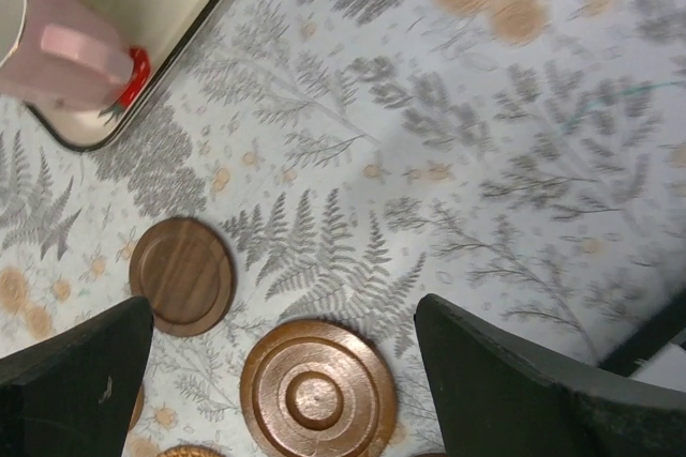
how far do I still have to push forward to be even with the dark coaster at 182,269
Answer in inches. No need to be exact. Still 5 in.
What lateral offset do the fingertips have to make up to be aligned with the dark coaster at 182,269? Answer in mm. 77 mm left to line up with the dark coaster at 182,269.
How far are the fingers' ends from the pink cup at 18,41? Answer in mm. 218 mm from the fingertips.
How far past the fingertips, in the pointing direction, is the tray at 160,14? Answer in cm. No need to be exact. 28 cm from the fingertips.
